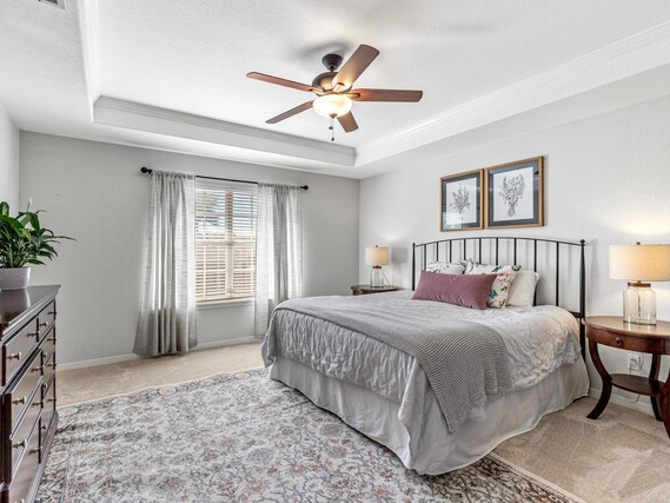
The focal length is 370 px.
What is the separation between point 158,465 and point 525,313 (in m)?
2.67

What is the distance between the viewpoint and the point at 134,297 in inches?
159

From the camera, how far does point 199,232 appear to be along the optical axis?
449 centimetres

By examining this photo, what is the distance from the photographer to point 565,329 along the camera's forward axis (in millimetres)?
2882

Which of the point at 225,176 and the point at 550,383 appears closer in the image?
the point at 550,383

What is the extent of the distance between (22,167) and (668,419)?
5452mm

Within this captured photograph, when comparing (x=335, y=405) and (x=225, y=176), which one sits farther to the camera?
(x=225, y=176)

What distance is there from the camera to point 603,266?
3.14 meters

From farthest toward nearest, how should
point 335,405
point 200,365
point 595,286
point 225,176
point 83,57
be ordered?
point 225,176 > point 200,365 > point 595,286 > point 335,405 > point 83,57

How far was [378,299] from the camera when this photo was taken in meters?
3.64

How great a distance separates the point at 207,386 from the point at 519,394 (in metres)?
2.46

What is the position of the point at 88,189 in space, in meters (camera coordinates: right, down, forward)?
(-2.55, -0.65, 3.80)

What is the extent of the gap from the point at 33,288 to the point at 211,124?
2.29 metres

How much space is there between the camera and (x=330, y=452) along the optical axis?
2.24 m

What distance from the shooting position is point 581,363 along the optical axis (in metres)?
3.05

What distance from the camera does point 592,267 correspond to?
126 inches

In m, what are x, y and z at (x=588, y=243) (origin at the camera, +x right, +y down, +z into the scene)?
(2.15, -0.07, 3.24)

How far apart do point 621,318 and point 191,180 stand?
169 inches

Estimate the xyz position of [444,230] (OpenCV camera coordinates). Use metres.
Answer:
(1.29, -0.25, 4.47)

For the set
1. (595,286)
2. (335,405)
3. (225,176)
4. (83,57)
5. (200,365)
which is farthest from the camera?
(225,176)

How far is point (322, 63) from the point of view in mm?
2682

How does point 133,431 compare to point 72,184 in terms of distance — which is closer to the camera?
point 133,431

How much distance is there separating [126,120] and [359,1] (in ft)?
8.01
